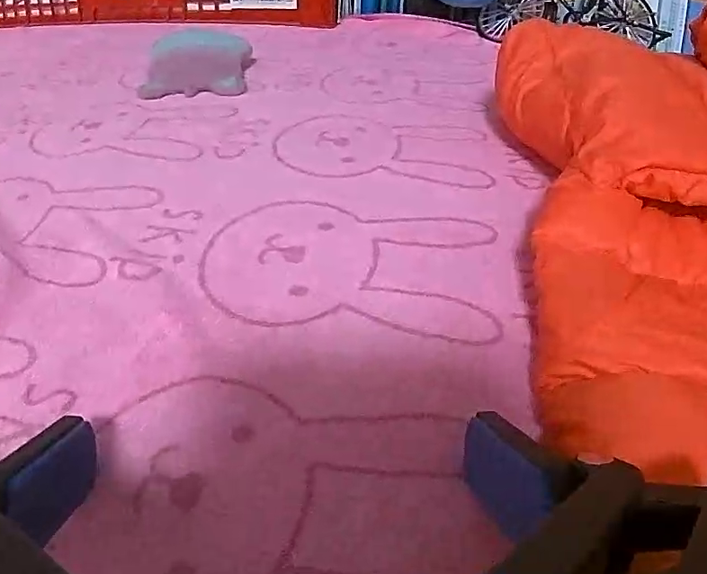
The bare pink cover at (106,245) appears at a camera distance of 232 millimetres.
Point (511,343) appears at a camera distance of 199 millimetres.
Point (243,571) appears at a camera distance of 131 millimetres.
Point (406,561) appears at a camera distance of 135 millimetres.
Point (105,464) appears at a camera distance of 151 millimetres.
Point (452,212) appears at a camera distance of 263 millimetres.
Of point (283,292) and point (258,76), the camera is farther from point (258,76).
The 3D distance between the bare pink cover at (106,245) and point (511,343) comes to 144 millimetres.
